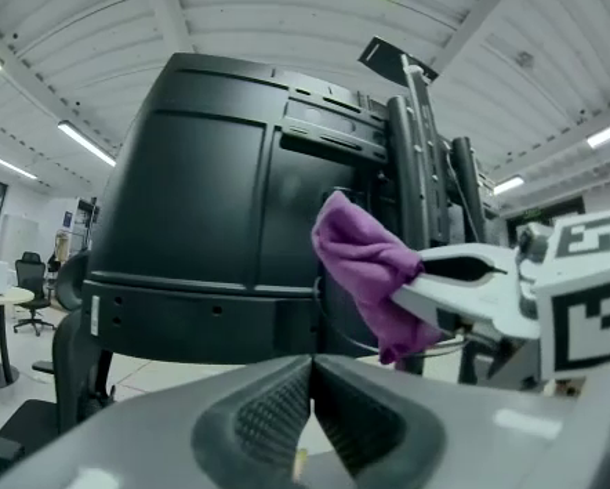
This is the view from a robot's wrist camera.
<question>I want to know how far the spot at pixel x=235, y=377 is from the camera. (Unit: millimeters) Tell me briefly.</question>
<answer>Around 78 mm.</answer>
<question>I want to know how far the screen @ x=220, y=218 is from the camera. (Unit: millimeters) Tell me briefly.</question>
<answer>Around 330 mm.</answer>
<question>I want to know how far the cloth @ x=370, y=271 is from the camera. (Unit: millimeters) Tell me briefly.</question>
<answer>Around 166 mm.</answer>
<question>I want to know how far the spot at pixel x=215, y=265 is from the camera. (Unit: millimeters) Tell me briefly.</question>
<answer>Around 313 mm.</answer>
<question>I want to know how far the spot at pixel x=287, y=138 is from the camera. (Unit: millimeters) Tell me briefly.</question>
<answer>Around 311 mm.</answer>
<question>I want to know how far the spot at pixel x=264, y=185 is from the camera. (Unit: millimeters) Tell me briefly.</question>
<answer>Around 364 mm.</answer>
